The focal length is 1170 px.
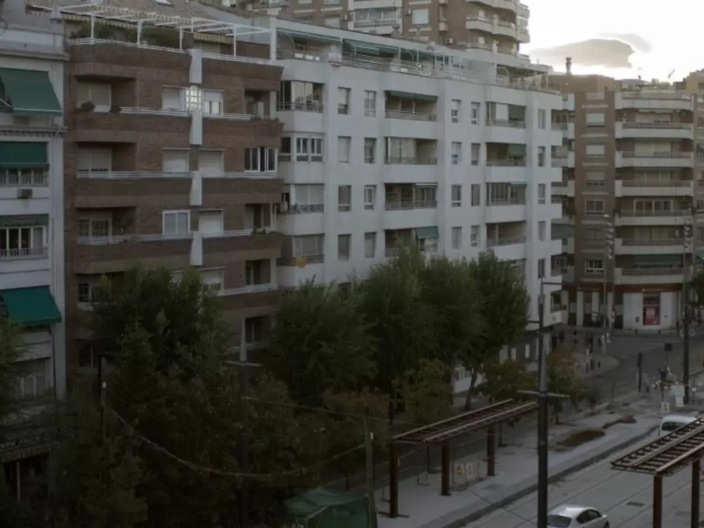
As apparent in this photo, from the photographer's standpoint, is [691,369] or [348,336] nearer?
[348,336]

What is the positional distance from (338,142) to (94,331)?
53.3 feet

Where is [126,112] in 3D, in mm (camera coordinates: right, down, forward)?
(-7731, -5206, 40130)

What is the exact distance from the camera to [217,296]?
127 ft

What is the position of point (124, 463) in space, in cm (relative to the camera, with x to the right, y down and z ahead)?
(-508, 445, 2671)

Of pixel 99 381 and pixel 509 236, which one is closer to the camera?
pixel 99 381

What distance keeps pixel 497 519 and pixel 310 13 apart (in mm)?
48204

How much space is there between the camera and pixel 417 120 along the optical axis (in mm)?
54770

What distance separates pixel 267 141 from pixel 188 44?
502 centimetres

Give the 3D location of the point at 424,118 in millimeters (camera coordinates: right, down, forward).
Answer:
(3482, -6984, 55652)

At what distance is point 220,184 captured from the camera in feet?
143

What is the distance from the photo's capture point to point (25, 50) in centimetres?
3795

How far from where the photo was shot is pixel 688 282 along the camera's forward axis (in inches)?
2822

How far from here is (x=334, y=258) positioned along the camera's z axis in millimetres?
49828

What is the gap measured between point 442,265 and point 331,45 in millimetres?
11694

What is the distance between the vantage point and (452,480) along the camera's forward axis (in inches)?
1627

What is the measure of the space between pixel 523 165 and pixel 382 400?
27600 millimetres

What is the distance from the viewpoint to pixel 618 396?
5836 centimetres

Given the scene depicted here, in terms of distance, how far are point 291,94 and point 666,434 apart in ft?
67.3

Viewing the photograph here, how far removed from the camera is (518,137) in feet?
205

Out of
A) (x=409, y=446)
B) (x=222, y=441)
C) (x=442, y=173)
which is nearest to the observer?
(x=222, y=441)

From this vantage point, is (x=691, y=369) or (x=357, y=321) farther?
(x=691, y=369)

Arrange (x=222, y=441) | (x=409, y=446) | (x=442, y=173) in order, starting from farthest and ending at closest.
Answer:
1. (x=442, y=173)
2. (x=409, y=446)
3. (x=222, y=441)
